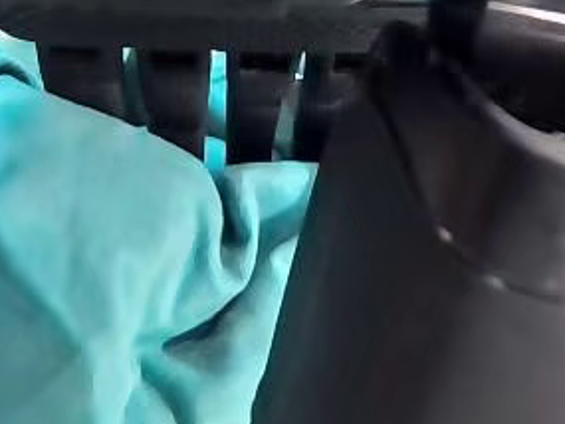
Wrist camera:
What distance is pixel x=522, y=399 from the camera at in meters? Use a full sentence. Relative to the camera, pixel x=522, y=399 sits at a depth of 0.05 meters.
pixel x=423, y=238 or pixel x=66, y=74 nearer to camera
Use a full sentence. Of pixel x=423, y=238 and pixel x=66, y=74, the one in front from the camera's view is pixel x=423, y=238.
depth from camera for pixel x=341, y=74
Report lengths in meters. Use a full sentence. The camera is separated from pixel x=341, y=74 by 0.09 meters.
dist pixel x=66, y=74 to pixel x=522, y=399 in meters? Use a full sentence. Measured point to point, pixel x=66, y=74 and pixel x=522, y=399 are 0.08 meters apart.
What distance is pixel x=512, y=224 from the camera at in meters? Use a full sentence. Pixel x=512, y=224 is at a depth of 0.05 meters.
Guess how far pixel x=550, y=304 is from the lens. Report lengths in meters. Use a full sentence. Pixel x=550, y=304 has a depth from the camera of 0.05 meters.
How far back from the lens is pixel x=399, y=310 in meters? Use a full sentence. Seen from the camera, pixel x=399, y=310 lies at a depth of 0.05 meters.
